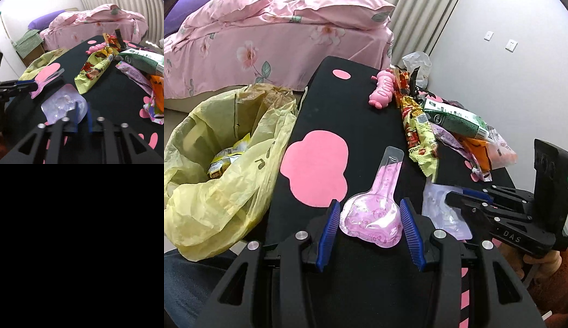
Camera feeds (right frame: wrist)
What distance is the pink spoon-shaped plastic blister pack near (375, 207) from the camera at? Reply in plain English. The camera is 13.2 centimetres from the pink spoon-shaped plastic blister pack near (375, 207).
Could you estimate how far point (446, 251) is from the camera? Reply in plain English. Its depth is about 6.2 centimetres.
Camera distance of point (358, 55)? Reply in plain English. 42.8 centimetres or so.
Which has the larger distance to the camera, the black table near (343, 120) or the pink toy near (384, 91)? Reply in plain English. The pink toy lies farther out.
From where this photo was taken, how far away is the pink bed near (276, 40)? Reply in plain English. The depth is 37.1 centimetres.
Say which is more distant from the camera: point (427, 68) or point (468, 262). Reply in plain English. Point (427, 68), by depth.
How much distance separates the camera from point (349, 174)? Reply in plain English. Estimated at 15.9 centimetres.
